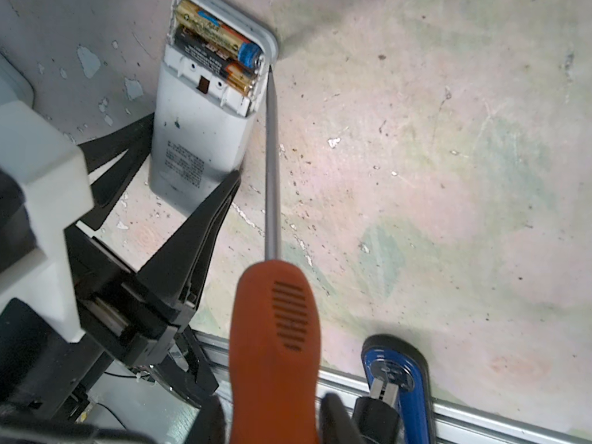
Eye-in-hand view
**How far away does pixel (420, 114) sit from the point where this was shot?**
0.163m

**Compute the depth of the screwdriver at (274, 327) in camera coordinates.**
0.087m

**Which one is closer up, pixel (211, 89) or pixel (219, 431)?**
pixel (219, 431)

